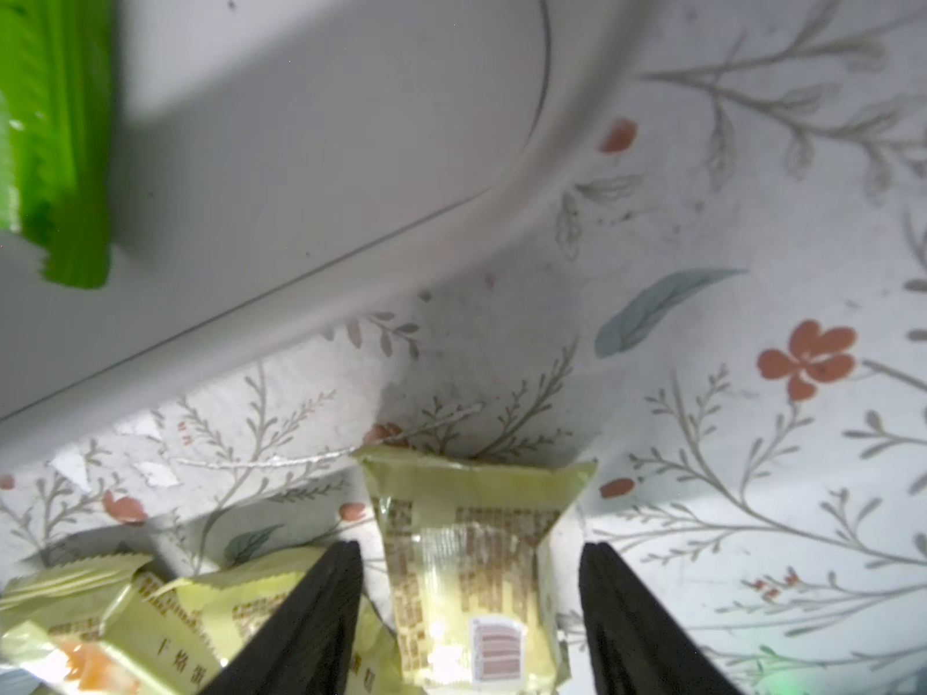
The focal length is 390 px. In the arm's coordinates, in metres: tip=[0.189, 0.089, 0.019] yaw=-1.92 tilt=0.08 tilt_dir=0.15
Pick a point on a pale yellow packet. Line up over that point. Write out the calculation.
Pale yellow packet: pixel (471, 571)
Spot straight below the gripper: (476, 562)
Error right in the image ≈ -0.001 m
Error up in the image ≈ 0.000 m
Image right, in the arm's axes = (cos(yaw), sin(yaw)) = (cos(-1.92), sin(-1.92)) = (-0.342, -0.940)
Image up, in the arm's axes = (-sin(yaw), cos(yaw)) = (0.940, -0.342)
Move = error right × image right + error up × image up = -0.001 × (-0.342, -0.940) + 0.000 × (0.940, -0.342) = (0.000, 0.001) m
New position = tip + move = (0.189, 0.089) + (0.000, 0.001) = (0.189, 0.090) m
Distance to move = √(0.000² + 0.001²) = 0.001 m
Lined up before moving (within 0.02 m)? 0.001 < 0.02, so yes
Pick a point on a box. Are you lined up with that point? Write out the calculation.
Box: pixel (297, 182)
Spot straight below the gripper: (476, 562)
Error right in the image ≈ -0.034 m
Error up in the image ≈ 0.080 m
Image right, in the arm's axes = (cos(yaw), sin(yaw)) = (cos(-1.92), sin(-1.92)) = (-0.342, -0.940)
Image up, in the arm's axes = (-sin(yaw), cos(yaw)) = (0.940, -0.342)
Move = error right × image right + error up × image up = -0.034 × (-0.342, -0.940) + 0.080 × (0.940, -0.342) = (0.087, 0.005) m
New position = tip + move = (0.189, 0.089) + (0.087, 0.005) = (0.276, 0.094) m
Distance to move = √(0.087² + 0.005²) = 0.087 m
Lined up (within 0.02 m)? 0.087 ≥ 0.02, so no
